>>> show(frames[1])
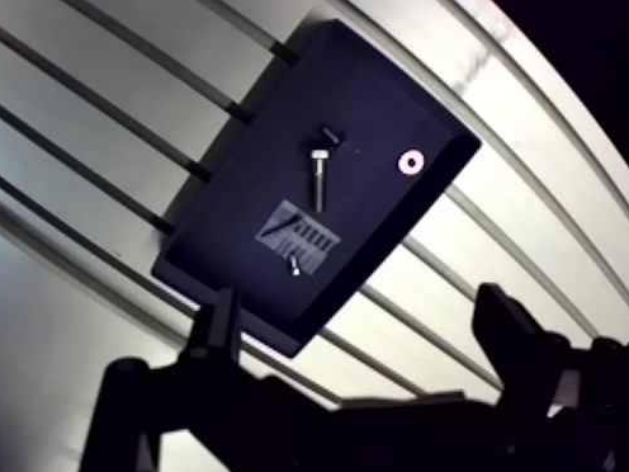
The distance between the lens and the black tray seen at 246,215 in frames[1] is 33.6 centimetres.
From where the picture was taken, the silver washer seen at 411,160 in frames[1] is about 33.0 centimetres away.
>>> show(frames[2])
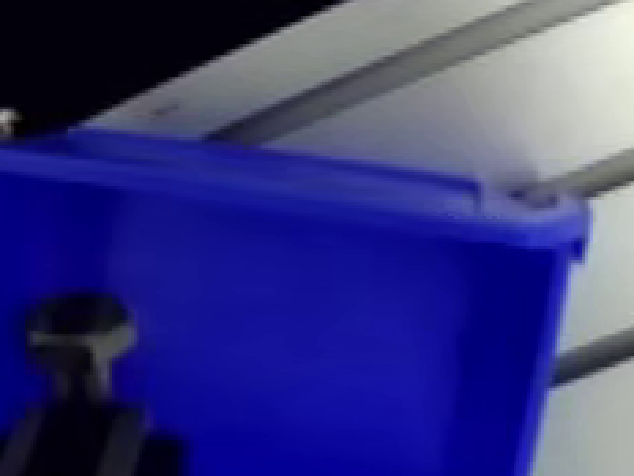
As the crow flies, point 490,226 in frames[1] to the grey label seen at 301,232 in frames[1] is 15.0 centimetres.
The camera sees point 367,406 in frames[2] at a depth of 31.8 centimetres.
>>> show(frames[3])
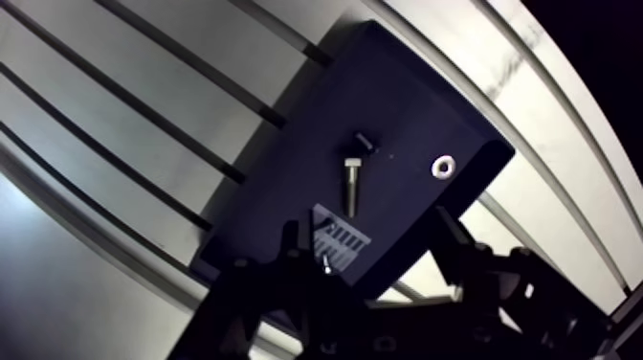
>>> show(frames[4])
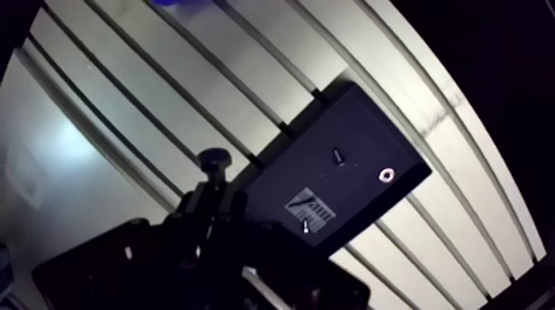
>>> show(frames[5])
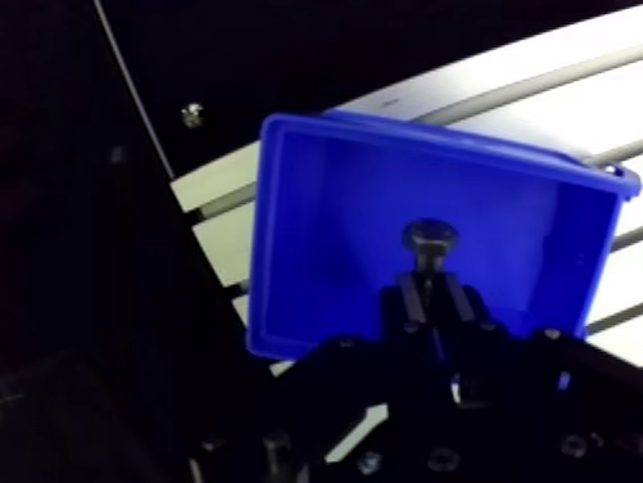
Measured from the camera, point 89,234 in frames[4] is 41.1 centimetres away.
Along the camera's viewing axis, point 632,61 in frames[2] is 28.8 centimetres out.
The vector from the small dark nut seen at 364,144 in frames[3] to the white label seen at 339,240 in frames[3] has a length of 7.5 centimetres.
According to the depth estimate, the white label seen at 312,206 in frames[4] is 35.7 centimetres from the camera.
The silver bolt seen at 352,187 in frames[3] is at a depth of 23.7 centimetres.
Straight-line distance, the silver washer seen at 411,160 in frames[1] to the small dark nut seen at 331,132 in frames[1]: 6.0 centimetres.
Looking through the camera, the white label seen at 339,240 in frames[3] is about 26.5 centimetres away.
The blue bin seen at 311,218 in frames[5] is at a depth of 26.2 centimetres.
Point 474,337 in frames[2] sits 30.7 centimetres from the camera.
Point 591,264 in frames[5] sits 22.1 centimetres from the camera.
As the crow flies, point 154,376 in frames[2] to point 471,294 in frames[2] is 10.3 centimetres.
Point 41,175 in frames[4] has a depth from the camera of 38.4 centimetres.
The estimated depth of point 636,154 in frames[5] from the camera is 22.9 centimetres.
